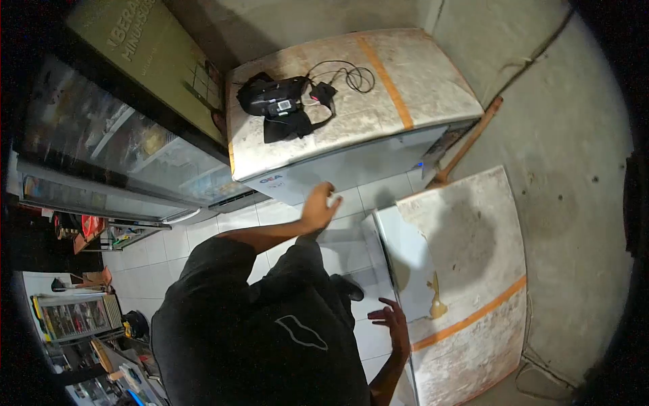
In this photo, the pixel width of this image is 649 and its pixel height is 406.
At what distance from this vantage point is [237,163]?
74.0cm

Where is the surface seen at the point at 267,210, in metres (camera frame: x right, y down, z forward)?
(-0.423, 0.048, 1.541)

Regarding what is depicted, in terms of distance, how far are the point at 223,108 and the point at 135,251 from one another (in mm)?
2355

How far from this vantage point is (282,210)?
154.3 cm

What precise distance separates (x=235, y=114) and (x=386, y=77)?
64.7 cm

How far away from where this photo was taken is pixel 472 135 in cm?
82.2

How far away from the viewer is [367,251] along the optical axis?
4.832 feet

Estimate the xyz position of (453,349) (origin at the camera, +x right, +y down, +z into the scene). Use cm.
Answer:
(52.0, 57.7, 54.7)

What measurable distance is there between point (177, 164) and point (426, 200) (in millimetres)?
1182

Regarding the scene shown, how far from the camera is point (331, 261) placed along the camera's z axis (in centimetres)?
145.0

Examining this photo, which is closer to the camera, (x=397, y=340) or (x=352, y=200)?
(x=397, y=340)

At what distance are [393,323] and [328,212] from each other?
1.146 feet

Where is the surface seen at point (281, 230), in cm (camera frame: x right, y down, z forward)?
(-9.8, 6.1, 48.4)

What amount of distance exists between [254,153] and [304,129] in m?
0.212

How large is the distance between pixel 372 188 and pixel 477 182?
0.925m

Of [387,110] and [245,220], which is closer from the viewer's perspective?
[387,110]

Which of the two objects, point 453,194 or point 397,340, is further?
point 453,194

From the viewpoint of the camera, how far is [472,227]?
23.81 inches

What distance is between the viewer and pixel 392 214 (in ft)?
2.124

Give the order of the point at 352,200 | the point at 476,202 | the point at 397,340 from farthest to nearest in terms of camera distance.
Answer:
1. the point at 352,200
2. the point at 476,202
3. the point at 397,340

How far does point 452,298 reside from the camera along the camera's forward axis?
58.7 centimetres

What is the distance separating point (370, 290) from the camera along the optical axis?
4.799 ft

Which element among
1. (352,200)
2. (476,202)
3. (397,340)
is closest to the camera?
(397,340)
